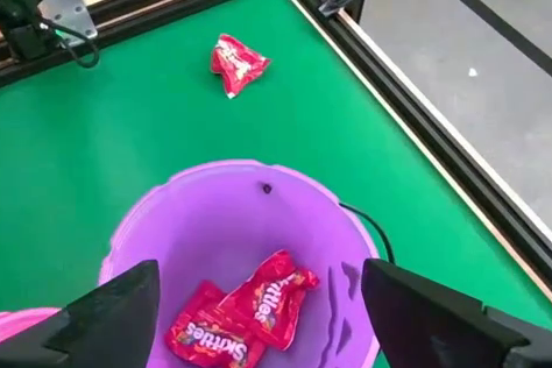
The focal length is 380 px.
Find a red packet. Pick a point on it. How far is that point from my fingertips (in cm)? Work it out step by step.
Where the fingertips would meet: pixel (266, 276), depth ≈ 10.9 cm
Red packet: pixel (239, 63), depth ≈ 46.6 cm
Forward = object depth − fingertip depth = 46.6 − 10.9 = 35.7 cm
Right of the fingertips ≈ 0.1 cm
Down from the fingertips ≈ -20.2 cm
Distance = √(forward² + right² + down²) = √(35.7² + 0.1² + (-20.2)²) = 41.0 cm
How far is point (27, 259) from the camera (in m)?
0.394
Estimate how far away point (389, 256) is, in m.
0.368
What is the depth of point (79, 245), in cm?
39.7
